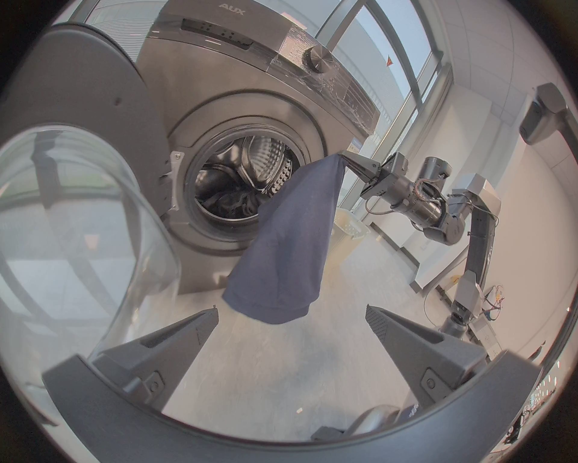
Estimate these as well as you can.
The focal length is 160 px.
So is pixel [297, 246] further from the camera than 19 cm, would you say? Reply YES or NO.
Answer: YES
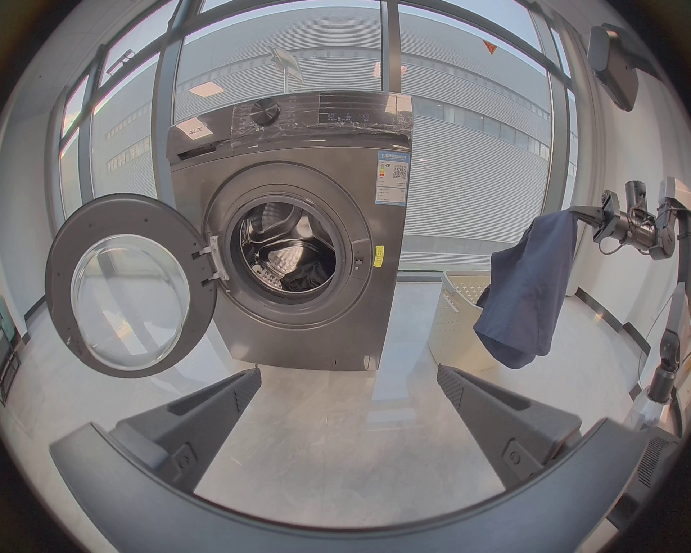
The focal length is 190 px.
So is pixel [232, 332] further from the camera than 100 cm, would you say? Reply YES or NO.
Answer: NO
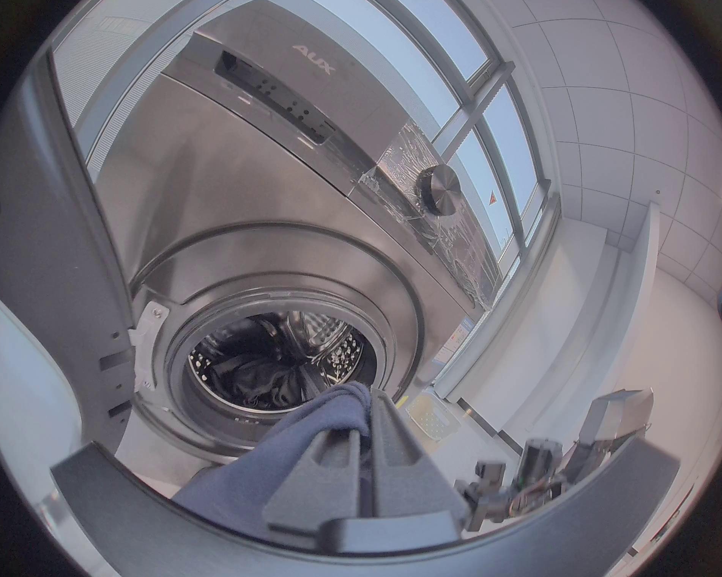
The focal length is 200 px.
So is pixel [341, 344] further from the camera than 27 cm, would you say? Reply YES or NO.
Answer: YES
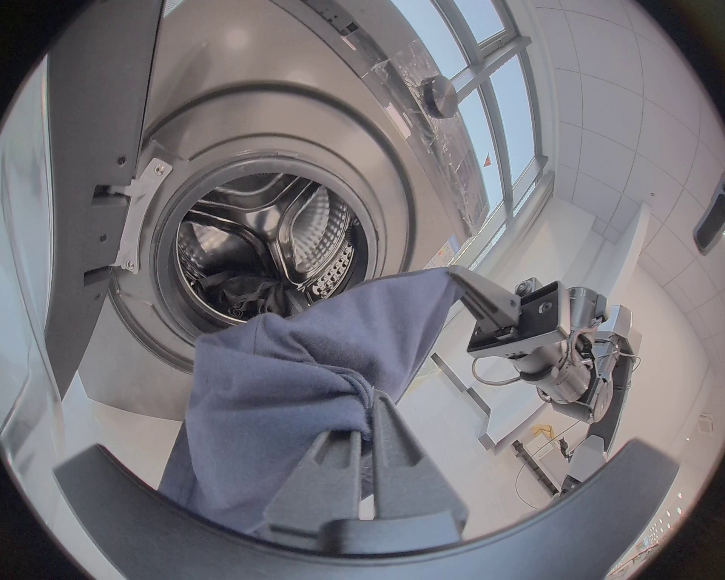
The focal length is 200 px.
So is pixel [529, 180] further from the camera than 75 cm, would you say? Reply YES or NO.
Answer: YES
